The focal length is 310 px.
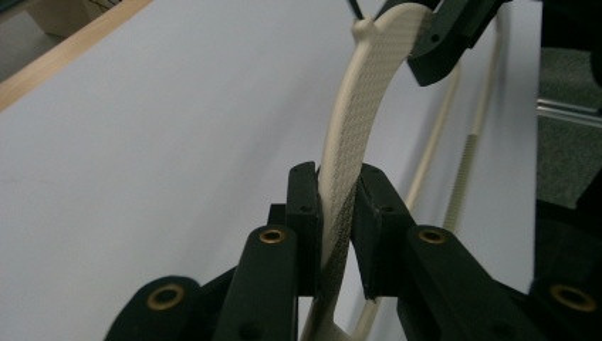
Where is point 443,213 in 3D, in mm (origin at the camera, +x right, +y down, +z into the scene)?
(101, 31, 217)

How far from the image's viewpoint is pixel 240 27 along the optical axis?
1.255ft

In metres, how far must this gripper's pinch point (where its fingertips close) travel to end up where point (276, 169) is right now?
0.14

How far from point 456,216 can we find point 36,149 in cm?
36.9

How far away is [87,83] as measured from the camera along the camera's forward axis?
13.46 inches

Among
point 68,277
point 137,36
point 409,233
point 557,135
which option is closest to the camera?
point 409,233

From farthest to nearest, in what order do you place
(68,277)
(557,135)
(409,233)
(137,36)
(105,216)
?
(557,135), (137,36), (105,216), (68,277), (409,233)

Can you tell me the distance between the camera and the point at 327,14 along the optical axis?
0.38 meters

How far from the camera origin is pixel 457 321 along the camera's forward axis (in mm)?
49

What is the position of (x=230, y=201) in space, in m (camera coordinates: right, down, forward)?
(-0.054, 0.023, 0.238)

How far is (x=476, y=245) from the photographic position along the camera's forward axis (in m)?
0.20

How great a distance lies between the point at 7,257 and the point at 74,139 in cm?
11.5

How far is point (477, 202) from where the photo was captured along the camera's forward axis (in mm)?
221

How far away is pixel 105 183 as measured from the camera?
0.845 feet

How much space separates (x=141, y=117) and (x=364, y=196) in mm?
283

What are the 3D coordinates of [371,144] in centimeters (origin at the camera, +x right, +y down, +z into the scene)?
(5.9, -2.2, 25.9)

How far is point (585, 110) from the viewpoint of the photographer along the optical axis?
1051mm

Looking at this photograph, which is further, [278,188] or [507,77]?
[507,77]

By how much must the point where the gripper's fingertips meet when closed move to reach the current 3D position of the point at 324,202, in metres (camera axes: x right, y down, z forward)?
(-0.003, 0.002, -0.023)

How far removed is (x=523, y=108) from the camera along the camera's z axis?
10.54 inches

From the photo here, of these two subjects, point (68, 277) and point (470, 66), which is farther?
point (470, 66)

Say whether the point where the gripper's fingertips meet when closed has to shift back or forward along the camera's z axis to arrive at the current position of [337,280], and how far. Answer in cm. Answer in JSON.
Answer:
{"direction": "back", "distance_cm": 1.8}

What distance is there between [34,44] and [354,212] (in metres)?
2.13

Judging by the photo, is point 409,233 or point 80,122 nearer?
point 409,233

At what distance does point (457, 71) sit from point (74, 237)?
0.36 m

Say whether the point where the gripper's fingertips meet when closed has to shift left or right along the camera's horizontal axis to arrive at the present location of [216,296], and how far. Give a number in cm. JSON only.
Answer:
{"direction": "left", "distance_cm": 2.8}

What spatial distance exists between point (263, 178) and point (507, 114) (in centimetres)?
21.7
